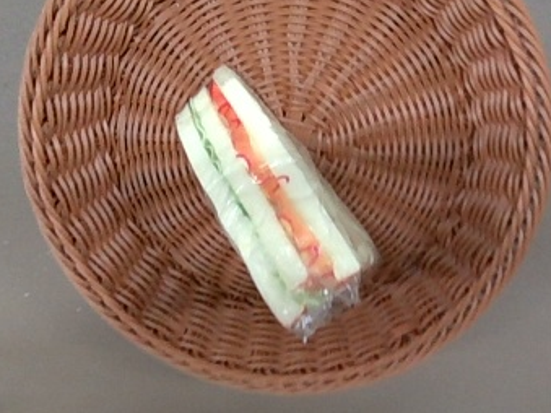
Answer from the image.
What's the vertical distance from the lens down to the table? The camera is at 396 mm.
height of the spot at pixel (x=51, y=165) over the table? Its height is 47 mm.
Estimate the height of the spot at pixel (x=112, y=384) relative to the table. It's 0 mm up.
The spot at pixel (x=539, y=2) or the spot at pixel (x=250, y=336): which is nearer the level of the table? It's the spot at pixel (x=539, y=2).
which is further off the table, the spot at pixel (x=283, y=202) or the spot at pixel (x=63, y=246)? The spot at pixel (x=283, y=202) is higher.
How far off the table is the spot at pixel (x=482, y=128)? It's 17 mm up.
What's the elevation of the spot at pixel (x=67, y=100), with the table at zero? Its height is 37 mm.
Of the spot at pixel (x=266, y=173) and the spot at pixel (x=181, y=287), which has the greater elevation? The spot at pixel (x=266, y=173) is higher.
